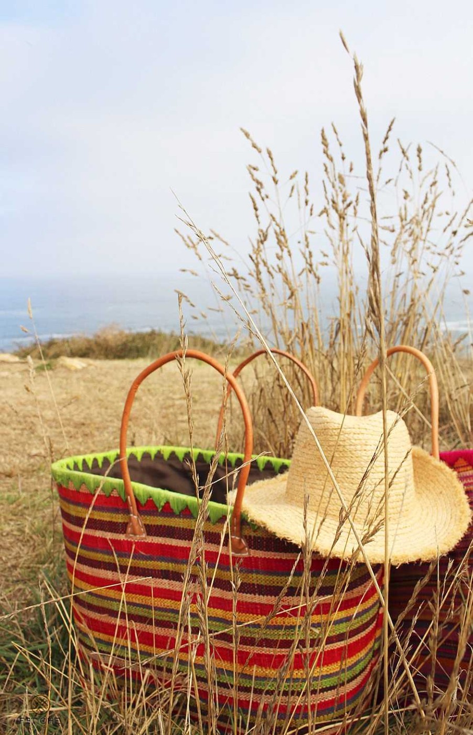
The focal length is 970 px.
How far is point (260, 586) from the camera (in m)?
1.340
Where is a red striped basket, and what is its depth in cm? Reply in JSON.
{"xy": [214, 594], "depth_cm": 136.7}
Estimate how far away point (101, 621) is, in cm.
148.5
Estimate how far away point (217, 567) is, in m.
1.361
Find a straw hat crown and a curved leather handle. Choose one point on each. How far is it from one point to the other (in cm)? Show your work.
Straw hat crown: at (352, 465), depth ≈ 140.9 cm
Curved leather handle: at (245, 469), depth ≈ 129.0 cm
Gap across the image ≈ 15.7 cm
Depth gap = 140.9 - 129.0 = 11.9 cm
Total distance = √(gap across the image² + depth gap²) = √(15.7² + 11.9²) = 19.7 cm
